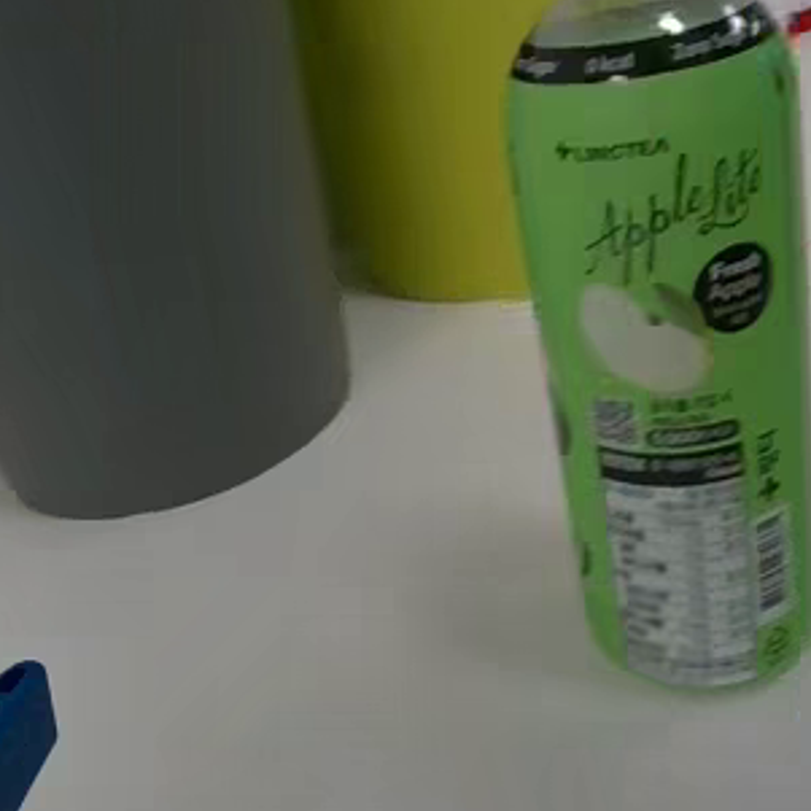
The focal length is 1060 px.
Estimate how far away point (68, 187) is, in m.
0.342
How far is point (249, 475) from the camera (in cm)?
41.8
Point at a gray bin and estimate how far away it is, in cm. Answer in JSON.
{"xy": [84, 141], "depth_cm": 33.6}
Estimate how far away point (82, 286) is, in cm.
36.2
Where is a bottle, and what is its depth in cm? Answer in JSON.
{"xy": [656, 152], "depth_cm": 20.5}
